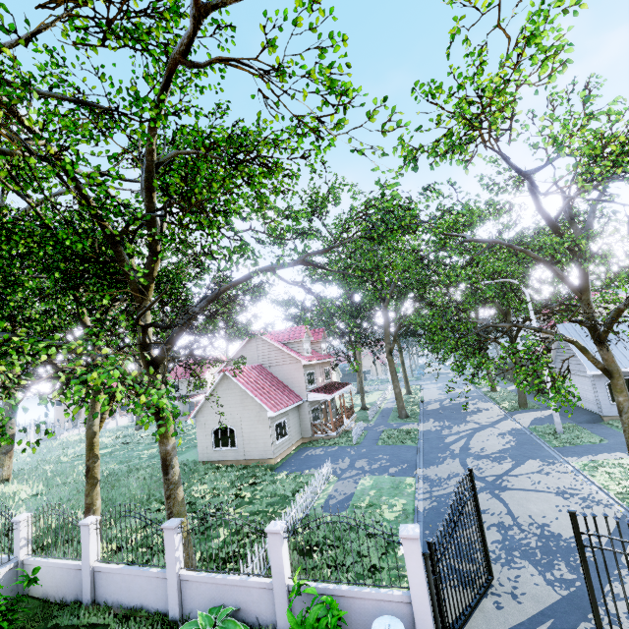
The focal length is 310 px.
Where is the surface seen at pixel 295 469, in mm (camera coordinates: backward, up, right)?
(-19047, -9375, -1161)

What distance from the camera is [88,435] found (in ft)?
42.0

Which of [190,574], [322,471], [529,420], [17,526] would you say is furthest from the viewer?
[529,420]

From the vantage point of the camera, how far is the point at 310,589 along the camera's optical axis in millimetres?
7059

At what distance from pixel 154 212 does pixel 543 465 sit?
20.1m

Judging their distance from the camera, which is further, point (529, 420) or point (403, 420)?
point (403, 420)

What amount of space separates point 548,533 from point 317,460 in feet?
41.4

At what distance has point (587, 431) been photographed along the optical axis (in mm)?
18891

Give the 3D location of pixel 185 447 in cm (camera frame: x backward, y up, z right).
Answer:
(-2934, -1243, -1206)

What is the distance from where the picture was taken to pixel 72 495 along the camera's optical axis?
19.2 meters

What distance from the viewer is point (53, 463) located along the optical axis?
2967cm

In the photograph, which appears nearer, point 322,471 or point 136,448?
point 322,471

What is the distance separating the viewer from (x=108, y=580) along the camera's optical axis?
31.2 ft

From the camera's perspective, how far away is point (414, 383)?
2231 inches

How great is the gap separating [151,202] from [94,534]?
34.9 ft

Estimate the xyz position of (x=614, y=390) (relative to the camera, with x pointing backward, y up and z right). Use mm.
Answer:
(-12328, -2986, 11770)

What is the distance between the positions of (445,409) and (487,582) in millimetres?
24661

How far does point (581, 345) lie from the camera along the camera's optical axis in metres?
12.9

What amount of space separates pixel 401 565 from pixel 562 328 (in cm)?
2209

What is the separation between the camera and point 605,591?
7738 mm

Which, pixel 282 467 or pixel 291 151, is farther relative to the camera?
pixel 282 467

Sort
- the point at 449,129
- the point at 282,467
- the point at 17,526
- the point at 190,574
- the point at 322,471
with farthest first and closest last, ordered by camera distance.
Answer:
the point at 282,467 → the point at 322,471 → the point at 17,526 → the point at 190,574 → the point at 449,129

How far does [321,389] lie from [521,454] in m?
14.6
